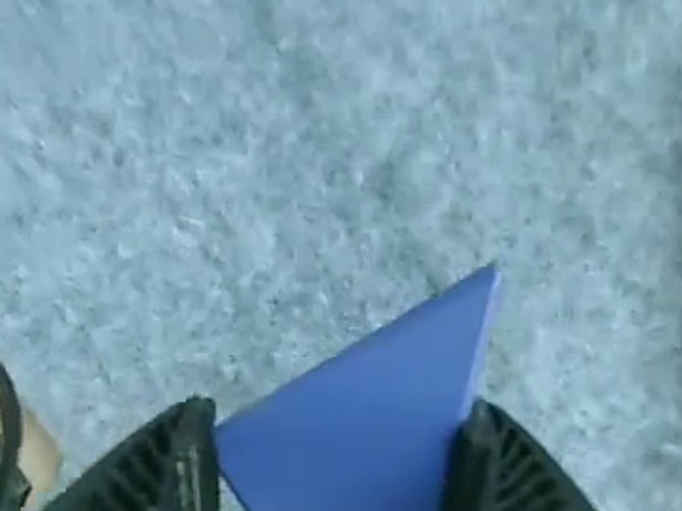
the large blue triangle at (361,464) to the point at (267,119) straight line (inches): 2.7
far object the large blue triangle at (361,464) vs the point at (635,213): point at (635,213)
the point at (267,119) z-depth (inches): 6.1
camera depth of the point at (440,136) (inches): 6.1
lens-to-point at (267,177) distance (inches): 6.2
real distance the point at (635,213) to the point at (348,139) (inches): 2.1
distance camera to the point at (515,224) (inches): 6.1
